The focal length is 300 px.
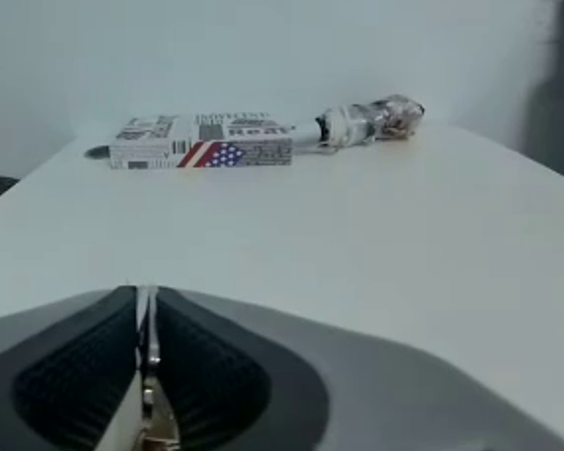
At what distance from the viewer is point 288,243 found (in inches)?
11.02

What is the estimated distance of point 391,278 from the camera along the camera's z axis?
256 mm

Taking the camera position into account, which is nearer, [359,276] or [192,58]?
[359,276]

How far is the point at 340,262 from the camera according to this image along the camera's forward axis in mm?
266

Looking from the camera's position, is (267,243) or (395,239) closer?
(267,243)

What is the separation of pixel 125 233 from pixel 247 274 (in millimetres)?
119

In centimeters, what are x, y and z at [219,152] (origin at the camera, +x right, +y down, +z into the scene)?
(-8.0, -9.8, 39.6)

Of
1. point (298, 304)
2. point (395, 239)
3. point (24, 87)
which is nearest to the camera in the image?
point (298, 304)

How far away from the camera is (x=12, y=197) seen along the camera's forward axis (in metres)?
0.261

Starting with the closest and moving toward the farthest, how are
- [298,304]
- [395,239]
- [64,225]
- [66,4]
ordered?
[298,304]
[64,225]
[395,239]
[66,4]

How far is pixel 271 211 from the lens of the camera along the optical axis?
322mm

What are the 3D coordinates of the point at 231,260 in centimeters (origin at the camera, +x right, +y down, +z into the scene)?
(-3.9, 2.9, 25.0)

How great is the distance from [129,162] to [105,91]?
201 mm

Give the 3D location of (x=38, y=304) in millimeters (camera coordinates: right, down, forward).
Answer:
(-160, 68, 165)

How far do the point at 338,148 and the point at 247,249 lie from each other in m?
0.289

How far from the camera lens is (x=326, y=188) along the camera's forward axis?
0.382 meters

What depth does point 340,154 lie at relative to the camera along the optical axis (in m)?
0.480

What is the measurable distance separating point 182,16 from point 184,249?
41.3 cm

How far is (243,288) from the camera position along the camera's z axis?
0.740 feet

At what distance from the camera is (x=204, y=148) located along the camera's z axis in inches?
15.30

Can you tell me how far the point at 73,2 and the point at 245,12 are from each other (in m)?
0.318

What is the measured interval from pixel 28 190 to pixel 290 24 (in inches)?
19.91

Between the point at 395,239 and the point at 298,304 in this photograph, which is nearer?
the point at 298,304
